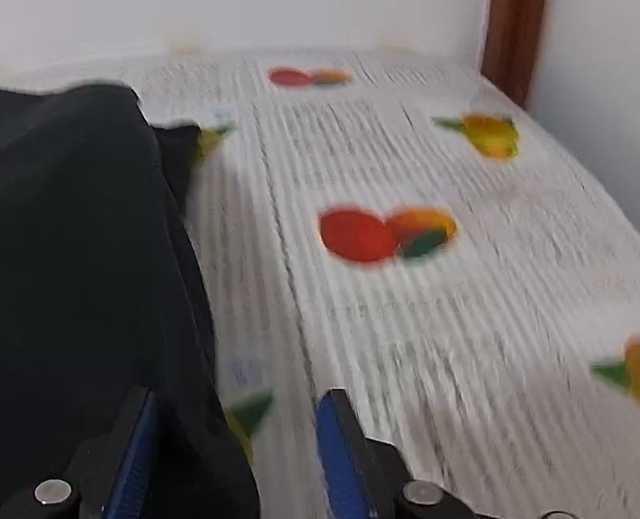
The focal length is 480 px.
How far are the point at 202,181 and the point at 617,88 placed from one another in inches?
17.19

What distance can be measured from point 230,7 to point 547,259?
1.444 feet

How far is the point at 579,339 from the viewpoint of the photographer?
23.9 cm

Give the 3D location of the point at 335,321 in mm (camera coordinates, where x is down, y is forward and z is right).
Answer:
(30, 235, 8)

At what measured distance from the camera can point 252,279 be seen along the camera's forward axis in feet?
0.828

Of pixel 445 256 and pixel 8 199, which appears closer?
pixel 8 199

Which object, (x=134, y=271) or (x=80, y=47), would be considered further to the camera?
(x=80, y=47)

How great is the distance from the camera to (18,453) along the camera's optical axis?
13.2 centimetres

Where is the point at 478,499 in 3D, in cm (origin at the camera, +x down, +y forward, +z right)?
(9.5, 17.2, 6.8)

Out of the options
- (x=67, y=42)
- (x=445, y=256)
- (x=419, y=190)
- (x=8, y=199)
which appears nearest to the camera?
(x=8, y=199)

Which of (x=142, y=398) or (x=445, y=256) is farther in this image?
(x=445, y=256)

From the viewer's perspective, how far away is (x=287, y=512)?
163 mm

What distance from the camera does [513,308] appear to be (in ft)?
0.826

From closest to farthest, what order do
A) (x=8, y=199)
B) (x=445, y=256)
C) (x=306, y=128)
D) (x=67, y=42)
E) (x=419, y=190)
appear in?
1. (x=8, y=199)
2. (x=445, y=256)
3. (x=419, y=190)
4. (x=306, y=128)
5. (x=67, y=42)

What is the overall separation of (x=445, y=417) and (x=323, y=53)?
0.454 metres

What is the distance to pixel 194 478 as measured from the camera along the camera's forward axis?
133 millimetres

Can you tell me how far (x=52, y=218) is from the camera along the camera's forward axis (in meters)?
0.188

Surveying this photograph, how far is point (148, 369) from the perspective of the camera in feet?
0.518

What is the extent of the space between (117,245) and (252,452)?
10.2 centimetres

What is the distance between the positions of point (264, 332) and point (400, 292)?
7.6 centimetres

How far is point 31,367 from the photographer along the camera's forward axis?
5.89 inches

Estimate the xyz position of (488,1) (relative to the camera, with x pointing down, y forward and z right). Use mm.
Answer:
(-340, 549, 235)

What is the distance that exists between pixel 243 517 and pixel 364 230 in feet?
0.623
